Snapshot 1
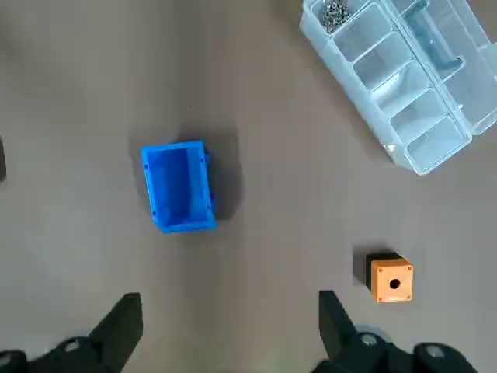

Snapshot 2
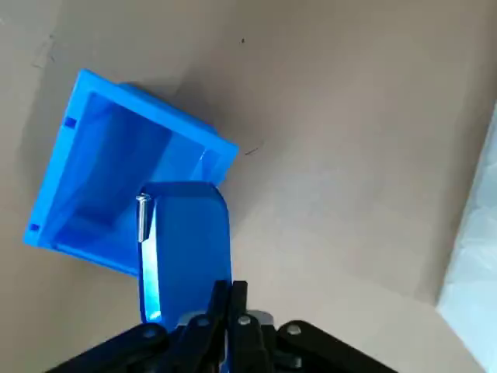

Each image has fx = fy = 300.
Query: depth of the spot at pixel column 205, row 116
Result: Approximately 28.1cm.
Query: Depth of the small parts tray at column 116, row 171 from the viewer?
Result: Approximately 28.8cm.
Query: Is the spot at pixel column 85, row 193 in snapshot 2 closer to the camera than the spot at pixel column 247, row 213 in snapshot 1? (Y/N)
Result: Y.
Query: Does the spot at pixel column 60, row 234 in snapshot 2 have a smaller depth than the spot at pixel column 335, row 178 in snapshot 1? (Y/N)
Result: Y.
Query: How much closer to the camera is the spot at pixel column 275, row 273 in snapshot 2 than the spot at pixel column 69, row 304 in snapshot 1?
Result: 31.6cm.
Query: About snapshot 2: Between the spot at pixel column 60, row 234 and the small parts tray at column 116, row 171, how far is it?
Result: Approximately 7.7cm.
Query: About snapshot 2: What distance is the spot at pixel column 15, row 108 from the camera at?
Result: Approximately 26.0cm.
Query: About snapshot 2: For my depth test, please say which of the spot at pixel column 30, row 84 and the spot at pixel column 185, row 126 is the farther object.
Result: The spot at pixel column 30, row 84.
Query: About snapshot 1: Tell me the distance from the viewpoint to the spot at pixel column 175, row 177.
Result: Approximately 62.2cm.
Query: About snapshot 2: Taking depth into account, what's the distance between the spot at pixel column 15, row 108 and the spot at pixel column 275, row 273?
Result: Approximately 31.2cm.
